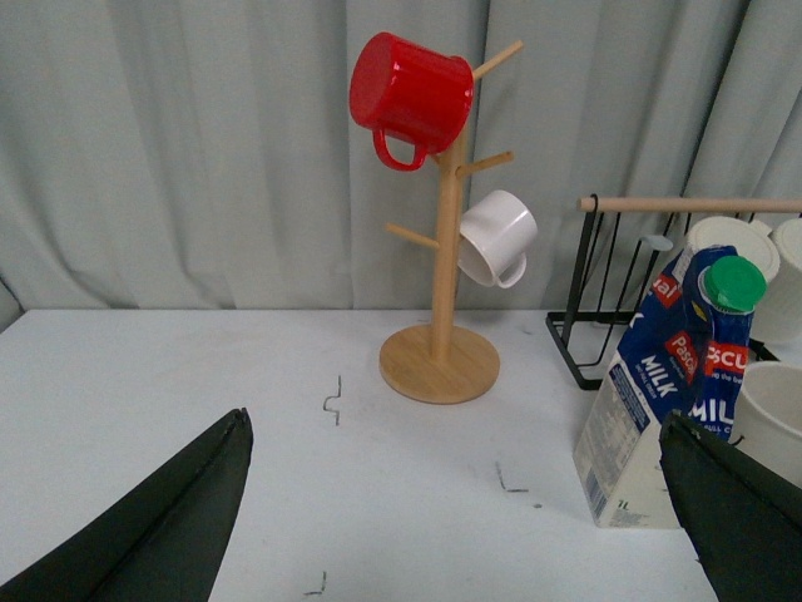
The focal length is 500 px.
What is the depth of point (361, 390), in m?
0.491
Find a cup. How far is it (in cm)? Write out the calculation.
Position in the image: (496, 228)
Edge pixels: (480, 284), (510, 193)
Apparent span = sqrt((510 - 480)**2 + (284 - 193)**2) = 96 px
Physical span ~ 8.9 cm
Distance from the camera = focal length * physical span / apparent span = 500 * 8.9 / 96 = 46.4 cm
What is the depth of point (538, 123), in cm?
47.3
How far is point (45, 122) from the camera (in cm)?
45.8
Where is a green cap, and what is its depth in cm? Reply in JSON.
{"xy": [733, 279], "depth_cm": 26.7}
